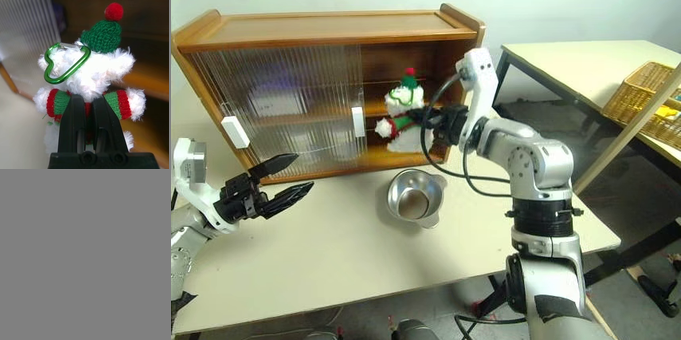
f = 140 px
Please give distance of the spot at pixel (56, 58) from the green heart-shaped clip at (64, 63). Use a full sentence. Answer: From the spot at pixel (56, 58) to the green heart-shaped clip at (64, 63) it is 0.9 centimeters.
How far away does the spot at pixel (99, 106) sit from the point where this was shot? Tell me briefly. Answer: The spot at pixel (99, 106) sits 8.7 centimeters from the camera.
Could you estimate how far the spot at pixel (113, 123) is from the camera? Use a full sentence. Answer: The camera sees the spot at pixel (113, 123) at a depth of 7.5 centimeters.
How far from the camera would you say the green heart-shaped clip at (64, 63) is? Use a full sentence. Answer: Judging by eye, the green heart-shaped clip at (64, 63) is 10.8 centimeters from the camera.
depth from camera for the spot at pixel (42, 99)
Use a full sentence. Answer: From the viewpoint of this photo, the spot at pixel (42, 99) is 10.5 centimeters away.
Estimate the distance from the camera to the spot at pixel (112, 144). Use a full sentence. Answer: The camera is separated from the spot at pixel (112, 144) by 6.7 centimeters.
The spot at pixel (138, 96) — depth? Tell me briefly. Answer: The spot at pixel (138, 96) sits 10.1 centimeters from the camera.
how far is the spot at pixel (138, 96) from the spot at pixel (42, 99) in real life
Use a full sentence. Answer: The spot at pixel (138, 96) lies at a distance from the spot at pixel (42, 99) of about 7.1 centimeters.
